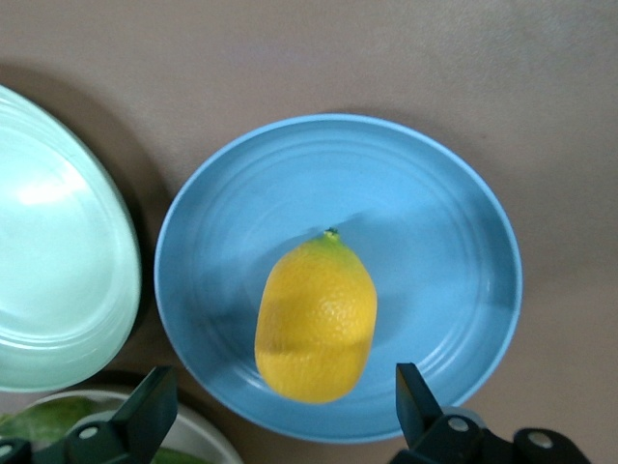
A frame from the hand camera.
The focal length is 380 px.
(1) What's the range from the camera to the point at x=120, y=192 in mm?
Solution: 216 mm
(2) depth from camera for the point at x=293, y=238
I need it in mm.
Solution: 207 mm
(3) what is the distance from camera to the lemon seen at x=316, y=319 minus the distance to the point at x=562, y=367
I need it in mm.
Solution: -63 mm
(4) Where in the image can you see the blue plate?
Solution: x=435, y=242
